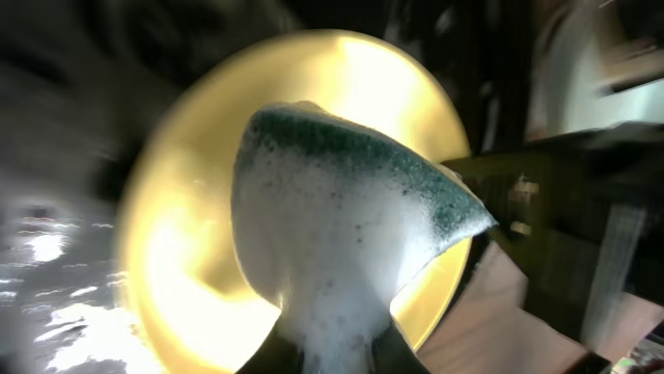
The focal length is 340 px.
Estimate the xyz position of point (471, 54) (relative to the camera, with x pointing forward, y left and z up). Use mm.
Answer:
(213, -87, 85)

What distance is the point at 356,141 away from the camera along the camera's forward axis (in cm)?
8.3

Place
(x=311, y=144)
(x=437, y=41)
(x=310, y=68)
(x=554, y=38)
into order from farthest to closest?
(x=554, y=38) > (x=437, y=41) > (x=310, y=68) > (x=311, y=144)

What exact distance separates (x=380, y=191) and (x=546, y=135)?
25.2cm

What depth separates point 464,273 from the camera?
25.0 cm

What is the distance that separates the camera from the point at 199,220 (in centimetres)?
14.8

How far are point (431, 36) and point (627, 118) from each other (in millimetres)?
279

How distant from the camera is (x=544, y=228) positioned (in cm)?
13.7

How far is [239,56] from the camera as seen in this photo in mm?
145

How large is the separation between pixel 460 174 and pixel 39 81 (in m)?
0.190

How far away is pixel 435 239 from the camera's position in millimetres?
88

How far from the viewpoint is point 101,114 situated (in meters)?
0.124

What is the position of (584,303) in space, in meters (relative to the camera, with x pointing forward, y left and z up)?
(0.120, -0.090, -0.042)

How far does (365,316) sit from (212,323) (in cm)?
11.3

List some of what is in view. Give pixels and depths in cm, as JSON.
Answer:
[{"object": "soapy green sponge", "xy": [342, 223], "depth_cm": 8.2}]

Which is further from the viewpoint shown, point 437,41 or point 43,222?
point 437,41

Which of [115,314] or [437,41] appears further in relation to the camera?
[437,41]

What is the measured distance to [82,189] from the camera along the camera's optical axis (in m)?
0.126
